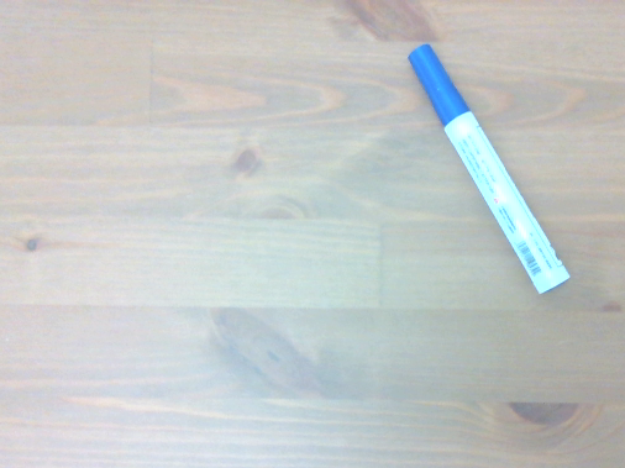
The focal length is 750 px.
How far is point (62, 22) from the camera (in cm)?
38.0
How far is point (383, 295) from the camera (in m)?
0.372
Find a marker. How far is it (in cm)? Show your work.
Position in the image: (490, 169)
Edge pixels: (417, 48), (555, 287)
Size in pixels = √((555 − 417)² + (287 − 48)²) = 276 px
Actual size ≈ 13.3 cm
Depth = focal length × actual size / size in pixels = 750 × 13.3 / 276 = 36.1 cm
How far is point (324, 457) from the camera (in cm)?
36.9
